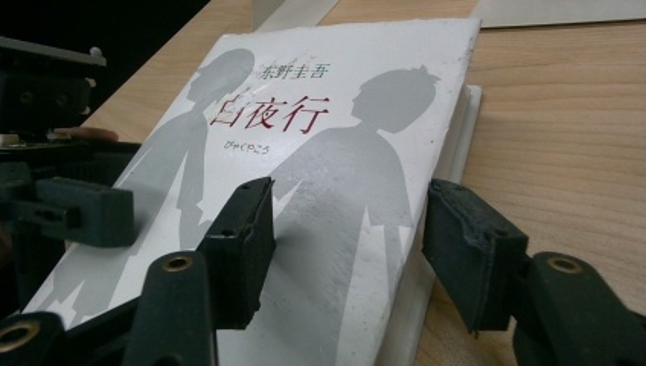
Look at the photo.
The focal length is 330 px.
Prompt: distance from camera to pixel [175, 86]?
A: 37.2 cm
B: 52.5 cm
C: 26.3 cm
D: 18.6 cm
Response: A

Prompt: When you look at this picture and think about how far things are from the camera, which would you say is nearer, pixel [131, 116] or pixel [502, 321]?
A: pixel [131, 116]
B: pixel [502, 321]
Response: B

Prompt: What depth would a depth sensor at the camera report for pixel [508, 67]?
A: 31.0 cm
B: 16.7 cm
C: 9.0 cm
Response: B

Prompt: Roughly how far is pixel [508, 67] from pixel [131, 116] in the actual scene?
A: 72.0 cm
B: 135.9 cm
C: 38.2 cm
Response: C

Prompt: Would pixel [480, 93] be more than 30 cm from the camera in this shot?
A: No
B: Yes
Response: A

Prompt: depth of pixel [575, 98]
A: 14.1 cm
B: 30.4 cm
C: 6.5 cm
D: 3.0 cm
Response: A

